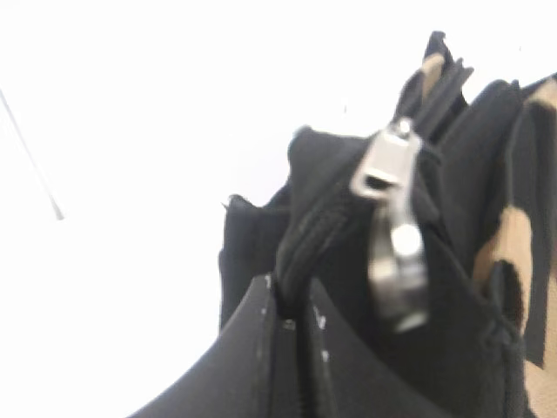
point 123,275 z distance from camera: 0.34 meters
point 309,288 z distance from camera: 0.11 meters
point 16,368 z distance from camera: 0.28 meters
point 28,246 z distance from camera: 0.36 meters
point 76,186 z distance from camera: 0.42 meters
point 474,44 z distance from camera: 0.68 meters
